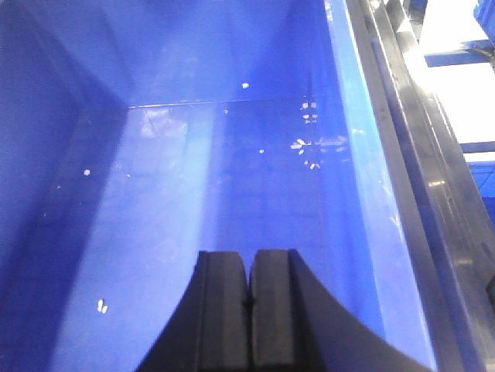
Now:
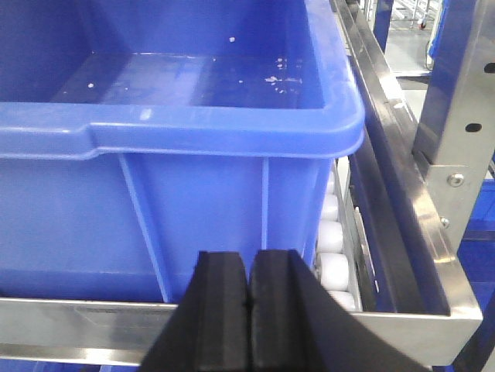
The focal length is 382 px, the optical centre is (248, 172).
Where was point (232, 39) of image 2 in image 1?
[245, 85]
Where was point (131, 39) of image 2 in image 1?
[124, 93]
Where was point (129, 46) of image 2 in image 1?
[124, 101]
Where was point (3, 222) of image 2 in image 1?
out of view
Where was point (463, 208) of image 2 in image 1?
out of view
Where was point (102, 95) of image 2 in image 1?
[102, 190]
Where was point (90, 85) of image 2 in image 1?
[86, 172]
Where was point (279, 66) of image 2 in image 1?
[305, 117]
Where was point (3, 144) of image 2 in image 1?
out of view
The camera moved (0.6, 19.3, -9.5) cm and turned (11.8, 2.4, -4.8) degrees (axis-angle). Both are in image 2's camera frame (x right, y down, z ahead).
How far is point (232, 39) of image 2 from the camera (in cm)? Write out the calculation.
In image 1: (245, 85)
Lens distortion: small
Corrected for the turn = (245, 85) rotated by (-11.8, -2.4, 4.8) degrees = (233, 164)
Disparity in y = 164 − 39 = 125 px
Pixels from centre = 164 − 172 = -8 px
Depth = (focal length × move down − pixels from centre × move ahead) / disparity = (382 × 19.3 − (-8) × (-9.5)) / 125 = (7372.6 − 76) / 125 = 7296.6 / 125 = 58.4 cm
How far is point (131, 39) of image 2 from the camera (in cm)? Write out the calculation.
In image 1: (124, 93)
Lens distortion: small
Corrected for the turn = (124, 93) rotated by (-11.8, -2.4, 4.8) degrees = (113, 162)
Disparity in y = 162 − 39 = 123 px
Pixels from centre = 162 − 172 = -10 px
Depth = (focal length × move down − pixels from centre × move ahead) / disparity = (382 × 19.3 − (-10) × (-9.5)) / 123 = (7372.6 − 95) / 123 = 7277.6 / 123 = 59.2 cm
